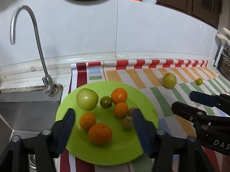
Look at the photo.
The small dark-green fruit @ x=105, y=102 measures 28 mm across.
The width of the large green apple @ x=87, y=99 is 48 mm.
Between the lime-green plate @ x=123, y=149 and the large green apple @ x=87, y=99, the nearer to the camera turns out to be the lime-green plate.
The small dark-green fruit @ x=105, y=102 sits 252 mm from the camera.
